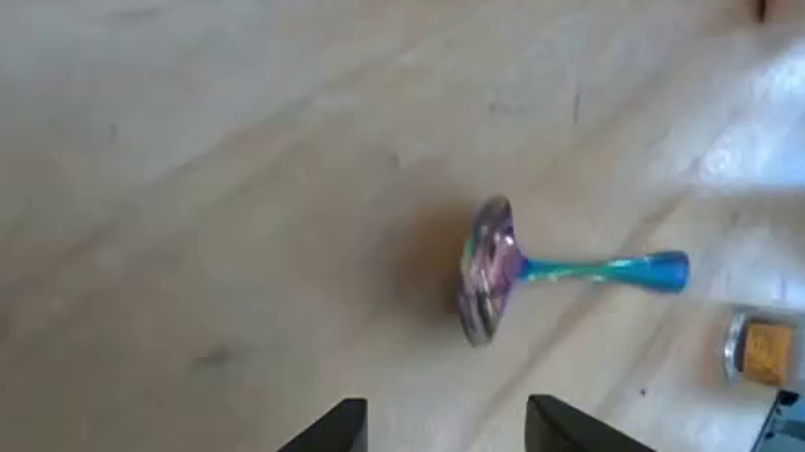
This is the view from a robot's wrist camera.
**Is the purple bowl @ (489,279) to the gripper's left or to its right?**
right

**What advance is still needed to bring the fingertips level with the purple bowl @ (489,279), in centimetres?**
3.3

